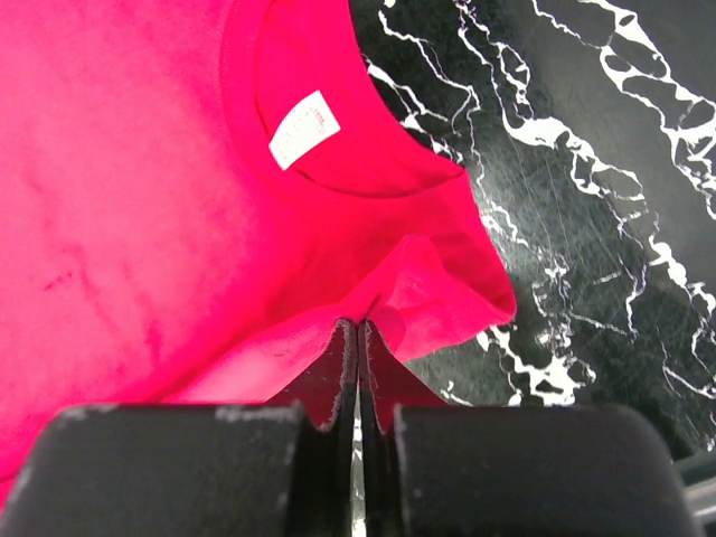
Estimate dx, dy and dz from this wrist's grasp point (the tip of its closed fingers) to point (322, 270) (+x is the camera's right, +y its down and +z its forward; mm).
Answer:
(-23, -21, 128)

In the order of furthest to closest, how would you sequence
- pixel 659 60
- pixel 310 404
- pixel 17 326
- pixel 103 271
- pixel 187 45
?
1. pixel 17 326
2. pixel 103 271
3. pixel 187 45
4. pixel 659 60
5. pixel 310 404

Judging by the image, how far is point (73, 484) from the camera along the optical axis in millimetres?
31

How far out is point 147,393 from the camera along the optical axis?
0.325 meters

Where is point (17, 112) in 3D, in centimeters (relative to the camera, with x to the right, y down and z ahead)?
(-22.0, -10.2, 27.6)

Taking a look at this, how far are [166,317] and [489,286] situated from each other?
0.712ft

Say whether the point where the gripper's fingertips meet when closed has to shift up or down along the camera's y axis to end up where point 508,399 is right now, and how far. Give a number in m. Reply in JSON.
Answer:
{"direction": "down", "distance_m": 0.064}

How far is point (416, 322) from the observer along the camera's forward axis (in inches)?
10.26

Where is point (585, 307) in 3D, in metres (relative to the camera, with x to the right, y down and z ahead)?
(0.135, 0.020, 0.263)

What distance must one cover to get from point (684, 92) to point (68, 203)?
36.9 centimetres

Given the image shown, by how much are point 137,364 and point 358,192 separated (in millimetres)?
208

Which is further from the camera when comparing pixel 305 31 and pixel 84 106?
pixel 84 106

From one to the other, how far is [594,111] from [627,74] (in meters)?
0.022

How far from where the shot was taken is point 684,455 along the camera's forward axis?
282 mm

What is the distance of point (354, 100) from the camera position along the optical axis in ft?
0.789

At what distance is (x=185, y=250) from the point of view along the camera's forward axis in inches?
11.28

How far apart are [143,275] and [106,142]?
0.088 m

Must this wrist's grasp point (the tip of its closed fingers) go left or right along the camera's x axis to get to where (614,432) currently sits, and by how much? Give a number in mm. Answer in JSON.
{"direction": "right", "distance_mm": 21}

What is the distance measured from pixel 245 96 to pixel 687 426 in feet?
1.116

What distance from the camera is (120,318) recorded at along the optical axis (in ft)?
1.015

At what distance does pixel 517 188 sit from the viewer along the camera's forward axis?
24.8 cm

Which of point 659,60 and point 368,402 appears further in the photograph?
point 659,60

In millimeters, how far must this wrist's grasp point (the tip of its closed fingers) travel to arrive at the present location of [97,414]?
117

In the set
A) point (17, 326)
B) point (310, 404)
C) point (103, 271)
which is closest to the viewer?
point (310, 404)

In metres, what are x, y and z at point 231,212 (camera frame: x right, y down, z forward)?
(-0.082, -0.038, 0.273)

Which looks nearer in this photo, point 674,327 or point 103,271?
point 674,327

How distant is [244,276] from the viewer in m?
0.284
